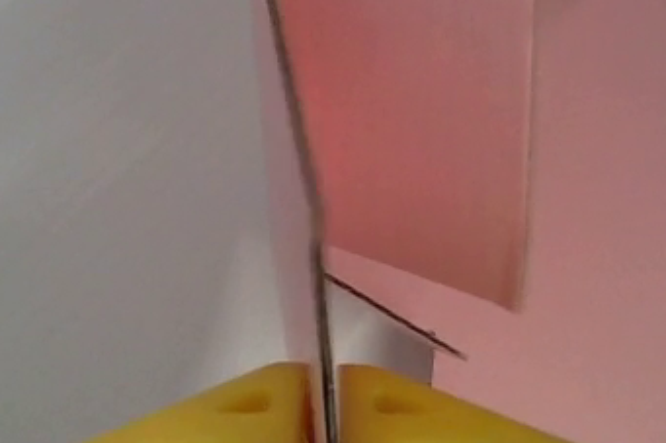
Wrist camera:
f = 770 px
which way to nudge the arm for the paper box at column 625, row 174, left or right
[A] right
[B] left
[A] right
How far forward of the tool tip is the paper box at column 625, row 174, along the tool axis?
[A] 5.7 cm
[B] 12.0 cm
[B] 12.0 cm
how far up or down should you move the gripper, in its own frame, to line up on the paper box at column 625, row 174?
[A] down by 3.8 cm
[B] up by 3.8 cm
[A] down by 3.8 cm
